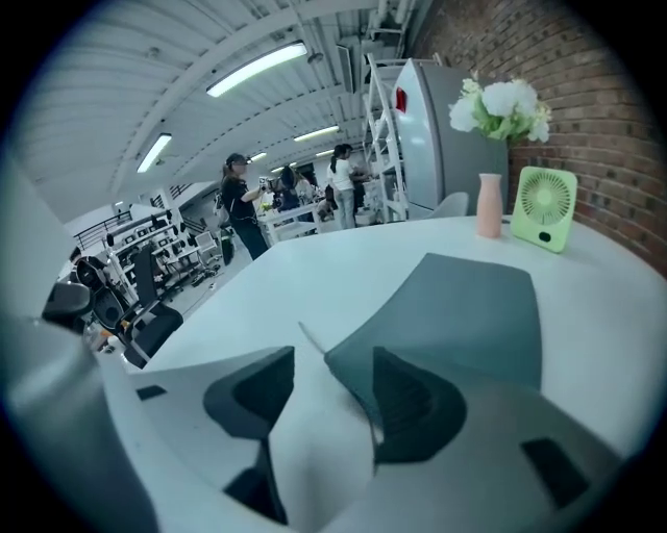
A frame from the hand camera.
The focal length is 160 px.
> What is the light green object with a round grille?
A small fan
> Point (x=288, y=136) or point (x=300, y=372), farther from camera?
point (x=288, y=136)
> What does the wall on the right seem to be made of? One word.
Brick
> In this picture, how far from the camera is point (x=386, y=176)? [cm] Number only.
190.7
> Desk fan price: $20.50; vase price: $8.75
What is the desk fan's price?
$20.50
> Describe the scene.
A gripper reaches over a white table holding a flat grey-green item, a pink vase of white flowers and a green fan. Behind it is a large workshop-like room with several people standing, shelving and office chairs. A brick wall and a tall silver cabinet or fridge are on the right.
> Verify: point (x=447, y=262) has smaller depth from the camera than the point at pixel (x=470, y=311). (yes/no)
No
